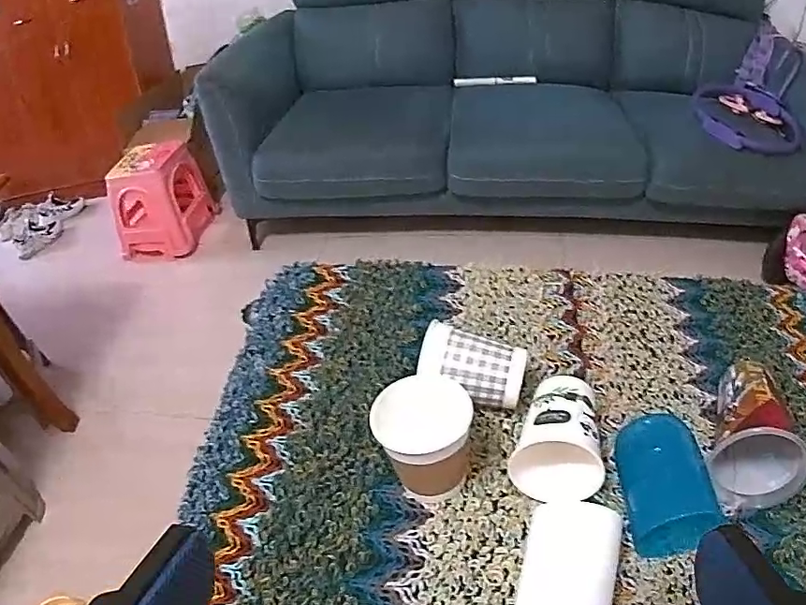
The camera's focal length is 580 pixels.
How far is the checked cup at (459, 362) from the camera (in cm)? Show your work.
True size ≈ 8.9 cm
Endpoints: (420, 349), (523, 384)
Size in the image = √((523 - 420)² + (384 - 349)²) = 109 px
Depth = focal length · true size / size in the image = 580 · 8.9 / 109 = 47.4 cm
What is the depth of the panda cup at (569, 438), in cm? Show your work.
True size ≈ 6.1 cm
Endpoints: (517, 441), (599, 437)
Size in the image = √((599 - 517)² + (441 - 437)²) = 82 px
Depth = focal length · true size / size in the image = 580 · 6.1 / 82 = 43.1 cm
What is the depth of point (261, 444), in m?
0.490
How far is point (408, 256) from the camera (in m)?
1.685
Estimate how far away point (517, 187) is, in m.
1.545
